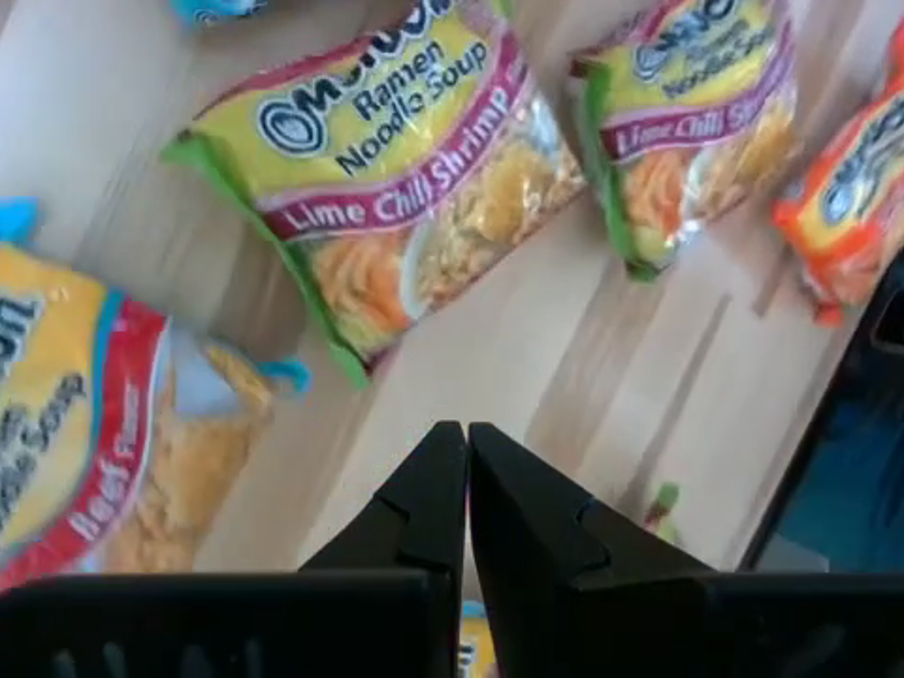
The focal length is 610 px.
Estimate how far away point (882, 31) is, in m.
0.359
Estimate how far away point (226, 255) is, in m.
0.231
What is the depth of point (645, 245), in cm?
28.0
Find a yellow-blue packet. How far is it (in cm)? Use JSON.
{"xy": [8, 452], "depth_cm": 18.2}
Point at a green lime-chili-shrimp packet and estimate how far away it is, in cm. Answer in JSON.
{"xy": [387, 170], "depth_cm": 19.7}
